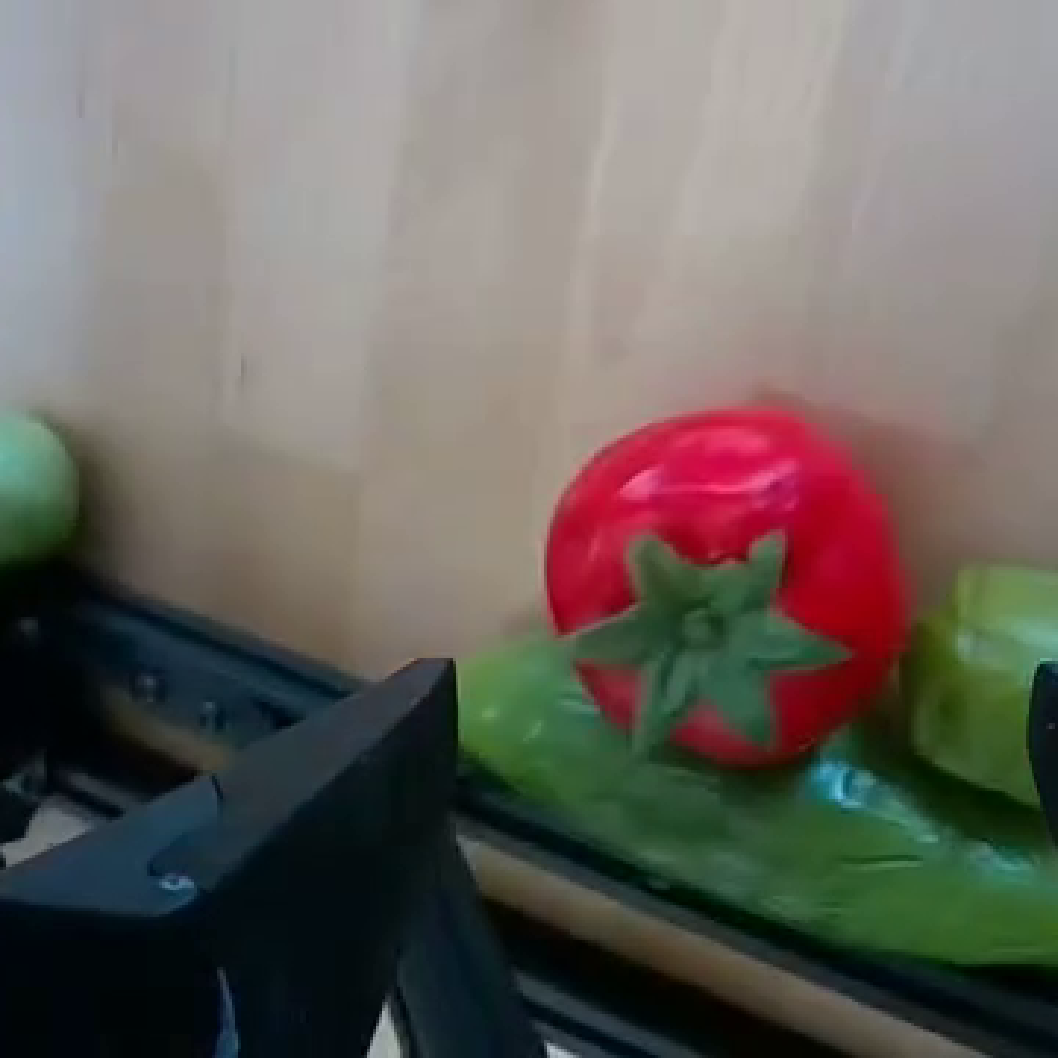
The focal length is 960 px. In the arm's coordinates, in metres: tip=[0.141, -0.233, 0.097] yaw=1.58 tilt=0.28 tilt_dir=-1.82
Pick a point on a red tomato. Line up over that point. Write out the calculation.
Red tomato: pixel (724, 583)
Spot straight below the gripper: (781, 553)
Offset right in the image ≈ -0.009 m
Offset up in the image ≈ -0.006 m
Image right, in the arm's axes = (cos(yaw), sin(yaw)) = (cos(1.58), sin(1.58)) = (-0.009, 1.000)
Image up, in the arm's axes = (-sin(yaw), cos(yaw)) = (-1.000, -0.009)
Move = offset right × image right + offset up × image up = -0.009 × (-0.009, 1.000) + (-0.006) × (-1.000, -0.009) = (0.006, -0.009) m
Goal = tip + move = (0.141, -0.233) + (0.006, -0.009) = (0.147, -0.242) m
Length of the move = √(0.006² + (-0.009)²) = 0.011 m
Lined up to begin with (within 0.02 m)? 0.011 < 0.02, so yes
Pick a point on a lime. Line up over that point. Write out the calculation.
Lime: pixel (988, 653)
Spot straight below the gripper: (781, 553)
Offset right in the image ≈ 0.038 m
Offset up in the image ≈ -0.020 m
Image right, in the arm's axes = (cos(yaw), sin(yaw)) = (cos(1.58), sin(1.58)) = (-0.009, 1.000)
Image up, in the arm's axes = (-sin(yaw), cos(yaw)) = (-1.000, -0.009)
Move = offset right × image right + offset up × image up = 0.038 × (-0.009, 1.000) + (-0.020) × (-1.000, -0.009) = (0.020, 0.038) m
Goal = tip + move = (0.141, -0.233) + (0.020, 0.038) = (0.161, -0.195) m
Length of the move = √(0.020² + 0.038²) = 0.043 m
Lined up to begin with (within 0.02 m)? 0.043 ≥ 0.02, so no
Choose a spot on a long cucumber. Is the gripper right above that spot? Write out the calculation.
Long cucumber: pixel (780, 830)
Spot straight below the gripper: (781, 553)
Offset right in the image ≈ 0.001 m
Offset up in the image ≈ -0.063 m
Image right, in the arm's axes = (cos(yaw), sin(yaw)) = (cos(1.58), sin(1.58)) = (-0.009, 1.000)
Image up, in the arm's axes = (-sin(yaw), cos(yaw)) = (-1.000, -0.009)
Move = offset right × image right + offset up × image up = 0.001 × (-0.009, 1.000) + (-0.063) × (-1.000, -0.009) = (0.063, 0.002) m
Goal = tip + move = (0.141, -0.233) + (0.063, 0.002) = (0.204, -0.231) m
Length of the move = √(0.063² + 0.002²) = 0.063 m
Lined up (within 0.02 m)? 0.063 ≥ 0.02, so no
